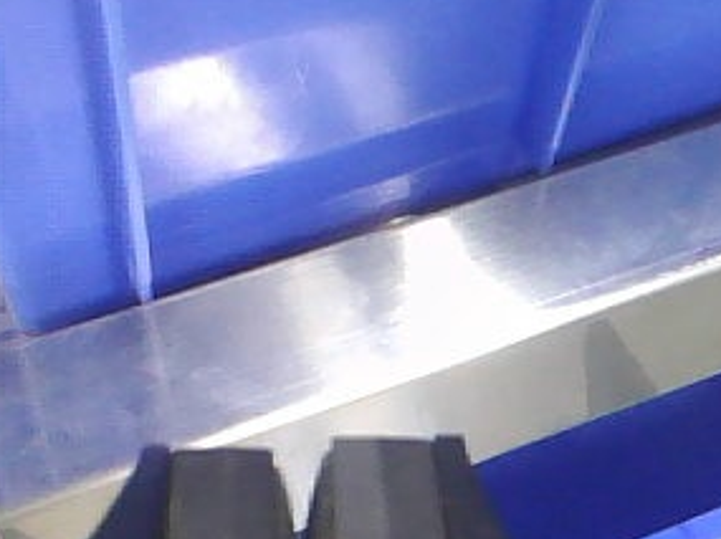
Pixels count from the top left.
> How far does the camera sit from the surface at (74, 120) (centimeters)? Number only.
22.6
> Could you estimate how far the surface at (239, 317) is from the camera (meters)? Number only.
0.267
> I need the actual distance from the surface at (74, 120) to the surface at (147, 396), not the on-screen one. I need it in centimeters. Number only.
6.1
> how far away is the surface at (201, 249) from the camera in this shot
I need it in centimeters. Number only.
26.9
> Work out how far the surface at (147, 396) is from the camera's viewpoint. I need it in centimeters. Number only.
25.4
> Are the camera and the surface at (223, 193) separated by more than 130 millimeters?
yes
